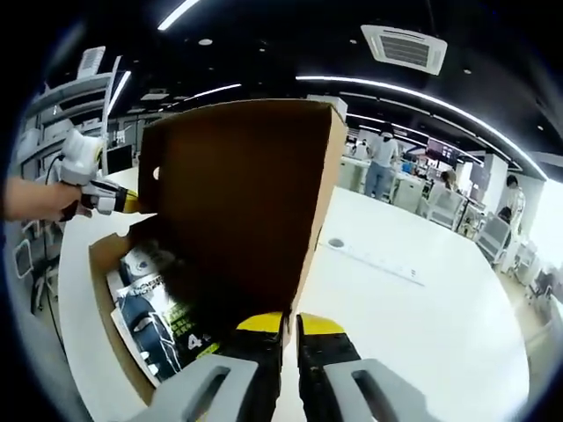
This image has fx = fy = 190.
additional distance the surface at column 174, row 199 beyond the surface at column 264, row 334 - 16 cm
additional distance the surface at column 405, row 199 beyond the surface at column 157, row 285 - 239 cm
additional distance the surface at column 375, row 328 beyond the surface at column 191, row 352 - 12 cm
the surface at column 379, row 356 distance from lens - 19 cm
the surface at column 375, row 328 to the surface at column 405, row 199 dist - 296 cm
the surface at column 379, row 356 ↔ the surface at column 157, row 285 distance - 30 cm
